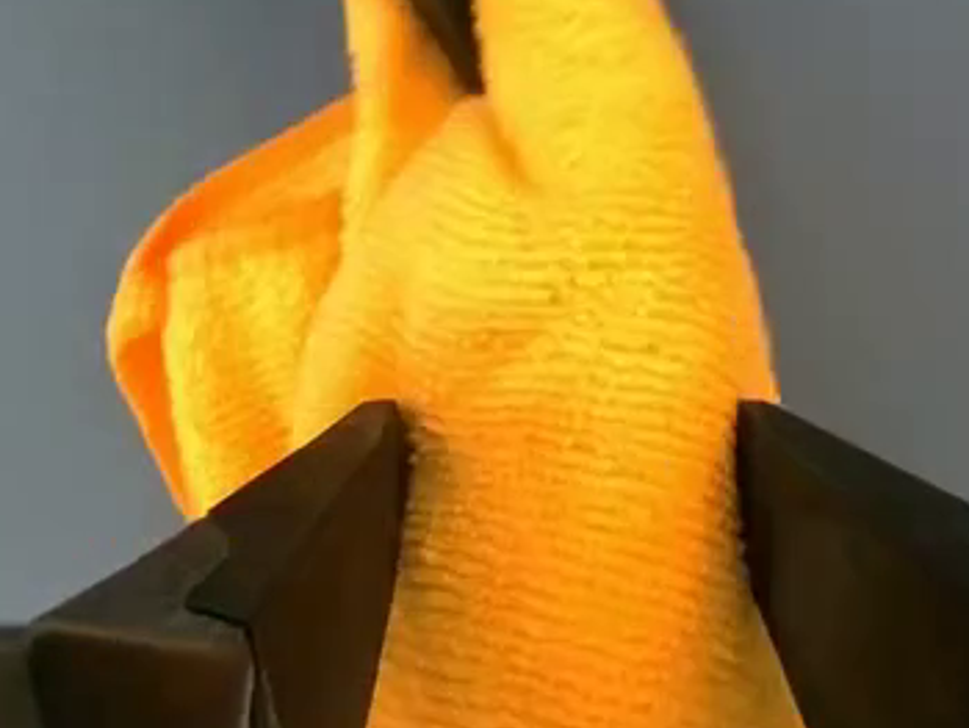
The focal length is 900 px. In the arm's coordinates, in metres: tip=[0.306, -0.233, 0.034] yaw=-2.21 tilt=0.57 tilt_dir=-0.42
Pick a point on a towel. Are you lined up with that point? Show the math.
Towel: pixel (527, 364)
Spot straight below the gripper: (561, 447)
Offset right in the picture ~ -0.004 m
Offset up in the picture ~ 0.010 m
Picture right, in the arm's axes = (cos(yaw), sin(yaw)) = (cos(-2.21), sin(-2.21)) = (-0.597, -0.803)
Picture up, in the arm's axes = (-sin(yaw), cos(yaw)) = (0.803, -0.597)
Move = offset right * picture right + offset up * picture up = -0.004 * (-0.597, -0.803) + 0.010 * (0.803, -0.597) = (0.010, -0.003) m
New position = tip + move = (0.306, -0.233) + (0.010, -0.003) = (0.316, -0.236) m
Length of the move = sqrt(0.010**2 + (-0.003)**2) = 0.010 m
Lined up (within 0.02 m)? 0.010 < 0.02, so yes
